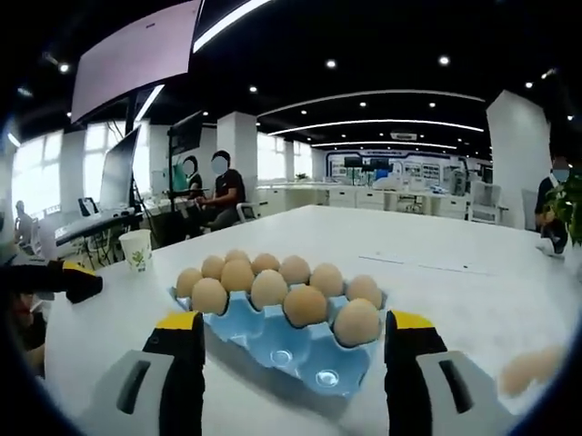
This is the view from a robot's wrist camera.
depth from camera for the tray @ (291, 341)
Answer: 5.6 inches, roughly.
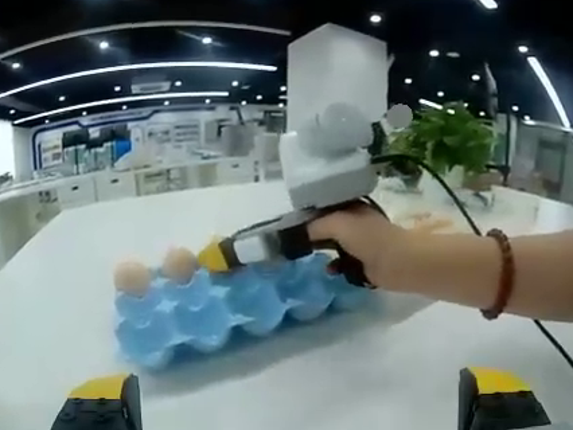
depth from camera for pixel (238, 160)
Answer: 110.8 inches, roughly.
